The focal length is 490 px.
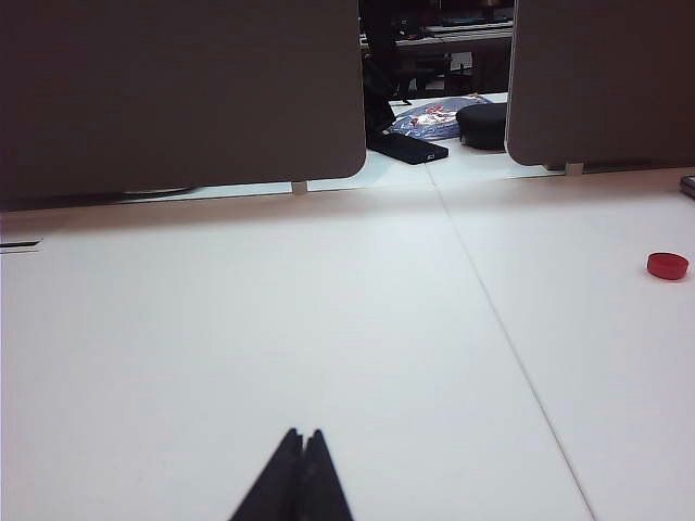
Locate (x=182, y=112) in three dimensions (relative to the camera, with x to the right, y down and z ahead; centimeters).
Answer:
(-23.6, -20.3, 68.4)

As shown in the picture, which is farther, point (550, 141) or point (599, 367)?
point (550, 141)

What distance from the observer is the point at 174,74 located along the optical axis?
0.659 meters

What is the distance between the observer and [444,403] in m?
0.341

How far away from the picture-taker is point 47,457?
31.4 centimetres

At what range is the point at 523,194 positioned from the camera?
0.702 meters

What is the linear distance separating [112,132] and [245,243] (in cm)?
27.9

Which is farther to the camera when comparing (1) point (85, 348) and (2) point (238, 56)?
(2) point (238, 56)

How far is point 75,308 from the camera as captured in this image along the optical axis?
0.476 metres

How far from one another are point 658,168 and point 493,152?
0.866ft

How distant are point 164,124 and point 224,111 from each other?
0.086m

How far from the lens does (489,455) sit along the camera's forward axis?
300 mm

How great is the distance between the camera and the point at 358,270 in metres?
0.520

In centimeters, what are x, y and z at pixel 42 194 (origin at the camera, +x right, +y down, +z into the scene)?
(-46.2, -9.5, 73.8)

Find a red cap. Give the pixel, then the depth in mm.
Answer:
(668, 264), 475 mm

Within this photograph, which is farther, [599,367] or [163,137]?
[163,137]

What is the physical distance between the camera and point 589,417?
1.061 feet

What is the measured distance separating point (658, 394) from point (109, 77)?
705 millimetres
